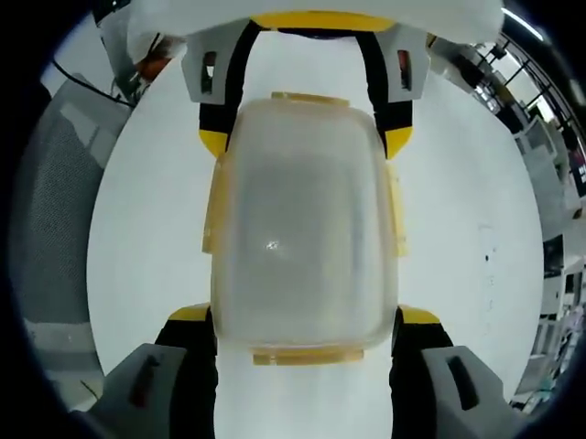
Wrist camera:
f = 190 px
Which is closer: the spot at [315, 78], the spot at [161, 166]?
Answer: The spot at [161, 166].
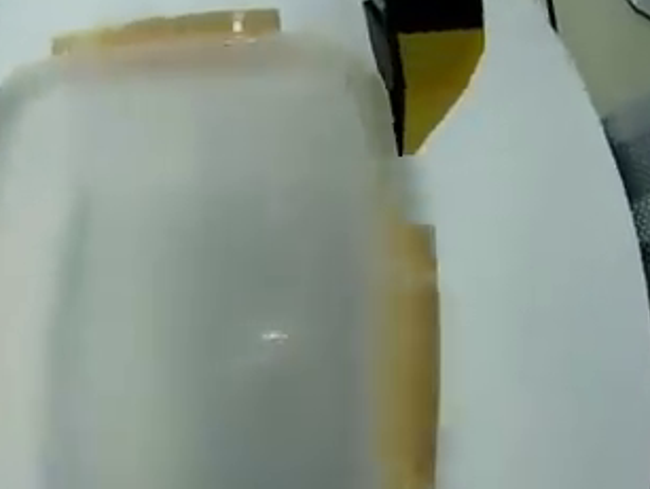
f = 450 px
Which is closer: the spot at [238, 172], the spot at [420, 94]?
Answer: The spot at [420, 94].
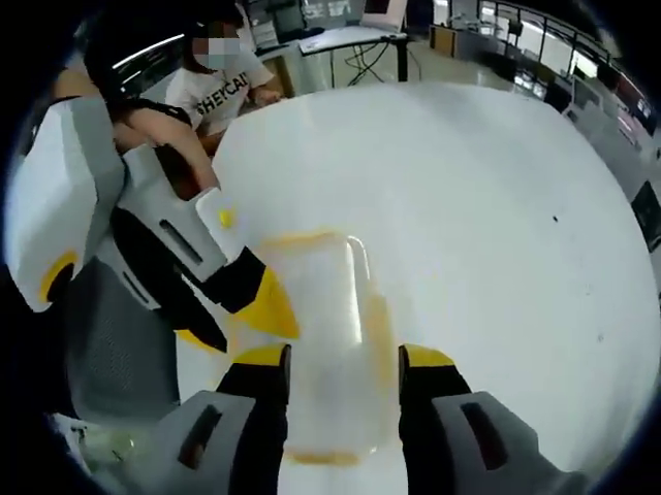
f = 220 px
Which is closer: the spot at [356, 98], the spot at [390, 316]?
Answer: The spot at [390, 316].
